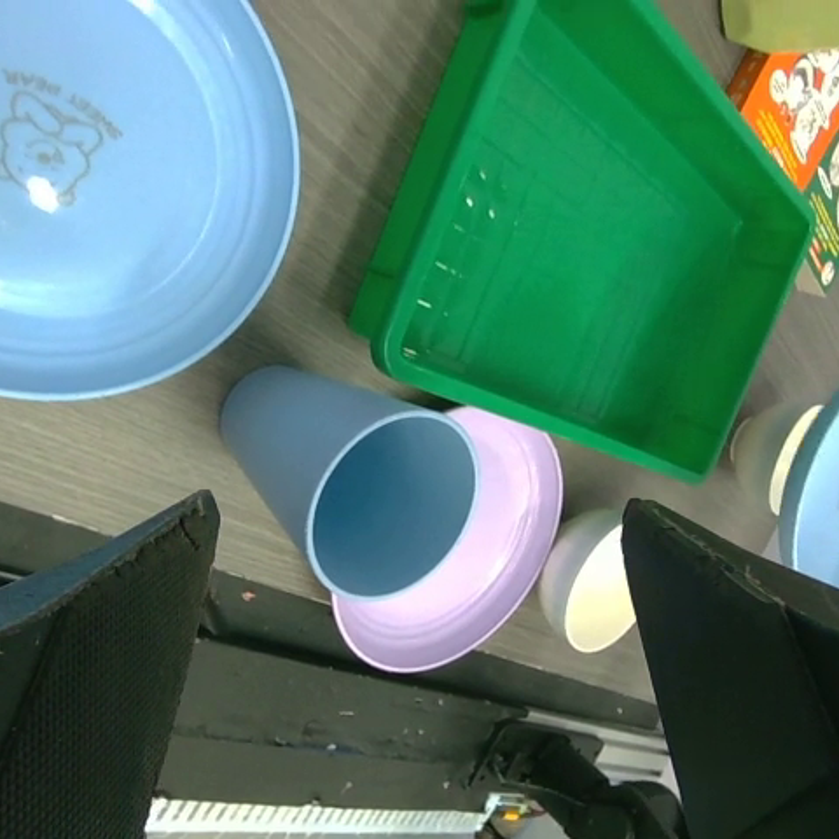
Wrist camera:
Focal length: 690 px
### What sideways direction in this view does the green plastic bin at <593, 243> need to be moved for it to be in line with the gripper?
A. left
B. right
A

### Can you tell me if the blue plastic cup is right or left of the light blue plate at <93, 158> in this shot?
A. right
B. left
A

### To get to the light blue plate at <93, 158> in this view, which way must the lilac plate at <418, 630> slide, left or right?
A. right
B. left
B

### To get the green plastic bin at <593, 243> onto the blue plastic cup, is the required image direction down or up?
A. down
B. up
A

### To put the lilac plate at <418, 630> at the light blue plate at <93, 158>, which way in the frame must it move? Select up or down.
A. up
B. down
A

